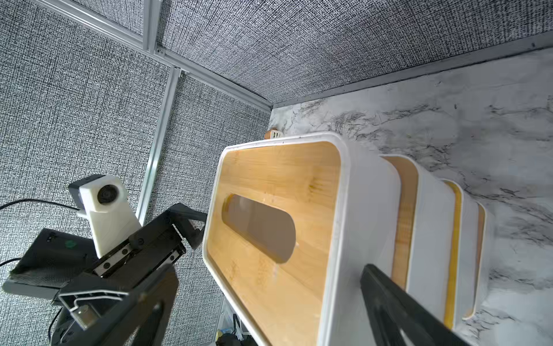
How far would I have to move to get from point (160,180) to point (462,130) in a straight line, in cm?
about 81.9cm
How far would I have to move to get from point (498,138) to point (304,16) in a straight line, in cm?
about 36.5cm
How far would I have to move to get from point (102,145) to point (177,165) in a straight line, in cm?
about 22.5cm
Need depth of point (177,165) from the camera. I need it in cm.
about 72.7cm
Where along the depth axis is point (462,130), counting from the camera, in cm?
about 31.9cm
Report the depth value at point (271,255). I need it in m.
about 0.137m
